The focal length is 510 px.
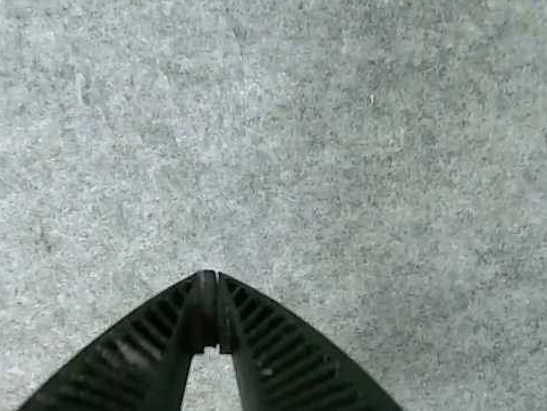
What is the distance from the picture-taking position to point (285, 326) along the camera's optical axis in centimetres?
10.8

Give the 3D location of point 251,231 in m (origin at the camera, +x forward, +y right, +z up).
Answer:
(0.246, -0.011, -0.012)

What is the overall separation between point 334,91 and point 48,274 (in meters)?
0.16

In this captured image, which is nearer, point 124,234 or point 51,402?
point 51,402

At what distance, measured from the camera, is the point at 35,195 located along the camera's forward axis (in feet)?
0.77

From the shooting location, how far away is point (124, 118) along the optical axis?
23.3 centimetres

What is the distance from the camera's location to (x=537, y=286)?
262 millimetres

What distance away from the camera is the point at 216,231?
0.803 ft

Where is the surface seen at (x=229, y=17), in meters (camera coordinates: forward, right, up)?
(0.231, -0.020, 0.084)

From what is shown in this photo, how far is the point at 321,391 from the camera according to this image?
8.9 cm

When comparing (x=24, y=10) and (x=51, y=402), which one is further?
(x=24, y=10)

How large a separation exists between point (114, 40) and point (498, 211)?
196 mm

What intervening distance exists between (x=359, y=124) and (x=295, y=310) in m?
0.09

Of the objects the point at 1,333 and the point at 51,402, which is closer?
the point at 51,402

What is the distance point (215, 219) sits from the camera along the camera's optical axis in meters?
0.24

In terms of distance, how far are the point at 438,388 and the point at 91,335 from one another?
6.83 inches

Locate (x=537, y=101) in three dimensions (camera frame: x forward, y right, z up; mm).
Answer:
(249, 121, 48)

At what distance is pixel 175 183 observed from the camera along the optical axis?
24.0 centimetres

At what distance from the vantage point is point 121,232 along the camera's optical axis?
0.791ft

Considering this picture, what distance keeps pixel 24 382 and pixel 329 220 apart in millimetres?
170

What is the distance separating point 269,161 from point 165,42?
7.2 cm
